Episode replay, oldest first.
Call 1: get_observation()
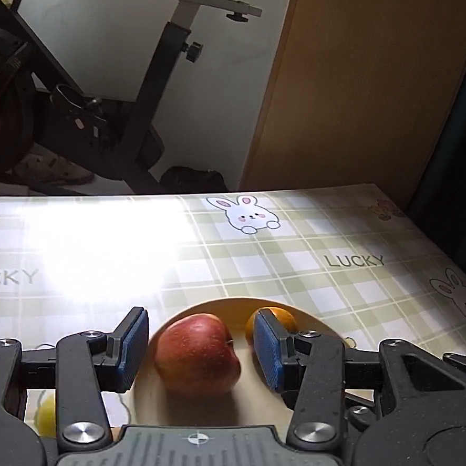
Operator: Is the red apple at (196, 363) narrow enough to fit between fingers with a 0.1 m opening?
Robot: Yes.
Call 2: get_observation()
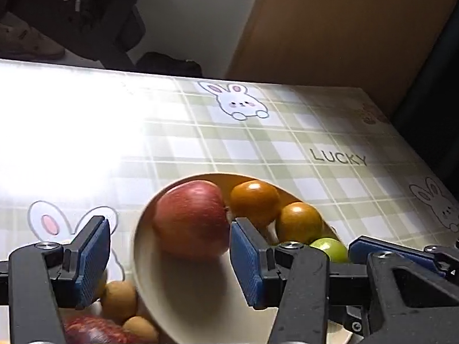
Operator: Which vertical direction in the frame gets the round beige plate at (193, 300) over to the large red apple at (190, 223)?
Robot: Up.
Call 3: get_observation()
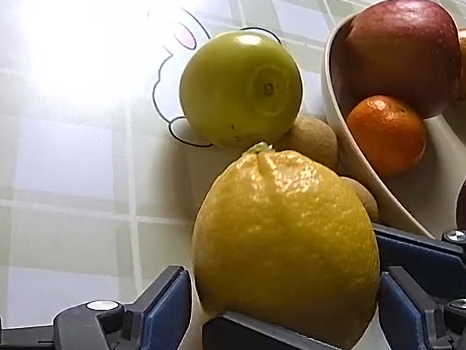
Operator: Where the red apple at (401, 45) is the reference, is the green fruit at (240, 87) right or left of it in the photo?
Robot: Left.
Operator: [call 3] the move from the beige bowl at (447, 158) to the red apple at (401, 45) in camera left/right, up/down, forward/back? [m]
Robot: Left 0.033 m, then up 0.054 m, then back 0.037 m.
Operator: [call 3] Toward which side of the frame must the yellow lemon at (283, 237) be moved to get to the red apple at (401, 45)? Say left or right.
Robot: Right.
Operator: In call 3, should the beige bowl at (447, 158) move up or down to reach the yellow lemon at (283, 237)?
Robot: Down.
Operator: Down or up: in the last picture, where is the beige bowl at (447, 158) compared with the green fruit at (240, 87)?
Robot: Down.
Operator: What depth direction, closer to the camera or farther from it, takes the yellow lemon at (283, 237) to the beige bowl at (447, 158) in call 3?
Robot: Farther.
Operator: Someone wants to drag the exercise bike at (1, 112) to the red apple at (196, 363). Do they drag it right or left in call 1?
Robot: Right.
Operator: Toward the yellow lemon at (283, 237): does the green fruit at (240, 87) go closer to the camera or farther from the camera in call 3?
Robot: Closer.
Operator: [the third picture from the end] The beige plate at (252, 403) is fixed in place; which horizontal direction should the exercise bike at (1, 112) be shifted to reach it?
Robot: Right.
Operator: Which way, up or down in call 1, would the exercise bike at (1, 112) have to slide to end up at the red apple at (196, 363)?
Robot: Down.
